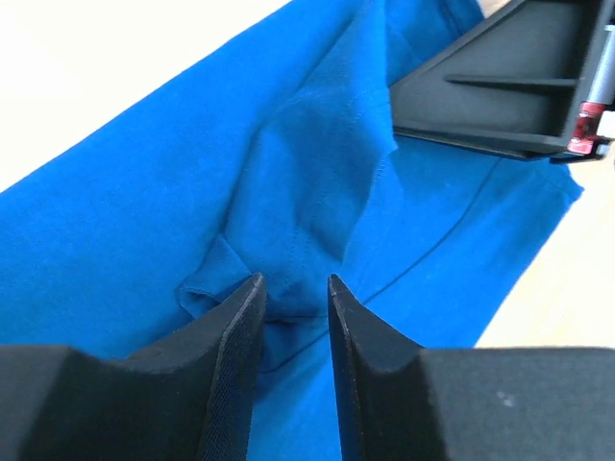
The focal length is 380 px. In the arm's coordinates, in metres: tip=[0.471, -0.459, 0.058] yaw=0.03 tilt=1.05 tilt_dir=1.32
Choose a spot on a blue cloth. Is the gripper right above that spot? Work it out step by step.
Blue cloth: at (263, 162)
Going straight down, the gripper lands at: (289, 282)
Gap right in the picture ≈ -0.012 m
Gap up in the picture ≈ 0.048 m
Picture right, in the arm's axes = (cos(yaw), sin(yaw)) = (cos(0.03), sin(0.03)) = (1.000, 0.030)
Picture up, in the arm's axes = (-sin(yaw), cos(yaw)) = (-0.030, 1.000)
Move = gap right × picture right + gap up × picture up = -0.012 × (1.000, 0.030) + 0.048 × (-0.030, 1.000) = (-0.013, 0.048) m
New position = tip + move = (0.471, -0.459) + (-0.013, 0.048) = (0.458, -0.411) m
Length of the move = √((-0.013)² + 0.048²) = 0.050 m
Lined up (within 0.02 m)? 0.050 ≥ 0.02, so no
